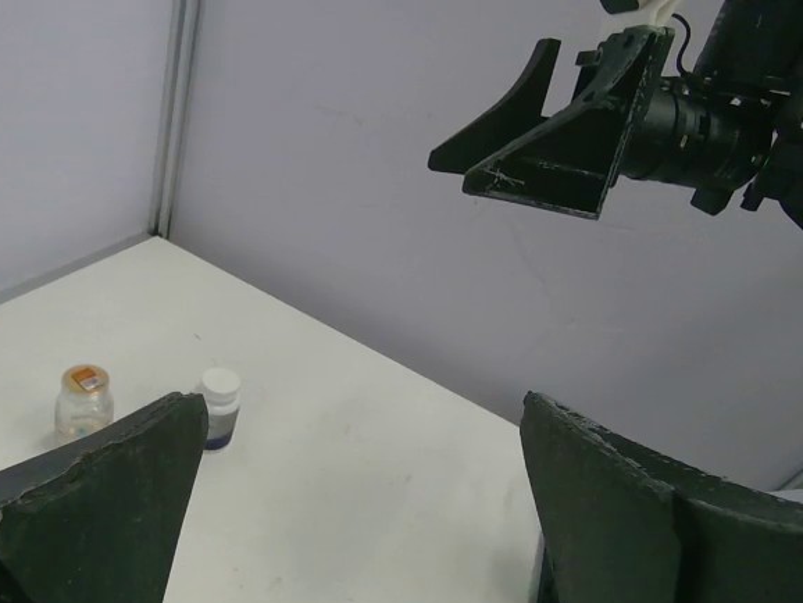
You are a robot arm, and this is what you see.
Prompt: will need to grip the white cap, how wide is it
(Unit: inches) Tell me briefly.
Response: About 1.5 inches, judging by the image.

